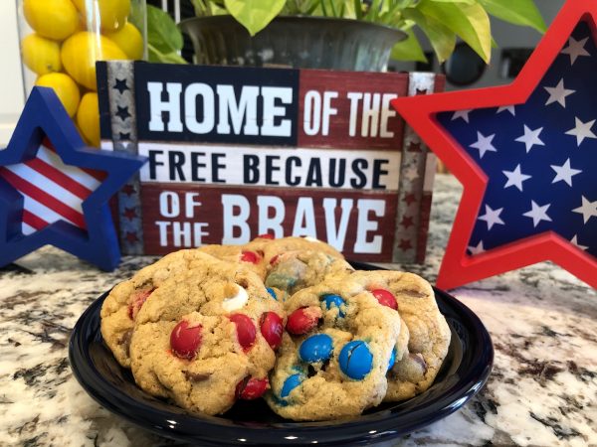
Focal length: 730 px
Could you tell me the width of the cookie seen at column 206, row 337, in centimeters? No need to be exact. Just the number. 6
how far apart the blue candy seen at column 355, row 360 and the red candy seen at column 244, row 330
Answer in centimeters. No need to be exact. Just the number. 4
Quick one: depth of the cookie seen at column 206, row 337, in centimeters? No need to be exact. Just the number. 28
